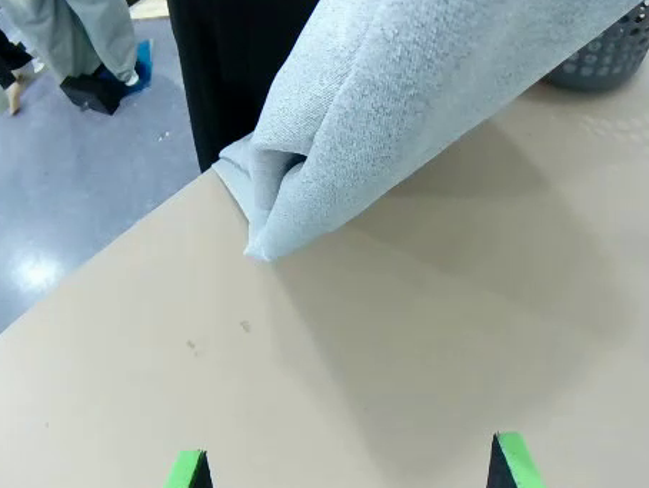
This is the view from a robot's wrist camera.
Q1. Find which of the glossy grey floor at (16, 236) and point (501, 375) lies farther from the camera.
A1. The glossy grey floor at (16, 236).

Q2. Which is nearest the camera out of point (2, 39) and point (631, 471)?
A2. Point (631, 471).

Q3. how far away is point (76, 329) from the glossy grey floor at (16, 236)
A3. 150.8 centimetres.

Q4. From where the camera stands, is point (529, 186) or point (26, 249) closer?
A4. Point (529, 186).

Q5. If I'm looking through this camera, how far away is point (76, 329)?
A5. 51.7 centimetres.

Q6. How far into the scene is point (93, 291), counting from the camera?
A6. 53.3 centimetres.

Q7. need distance point (26, 249) to point (2, 39)
A7. 105.0 centimetres.

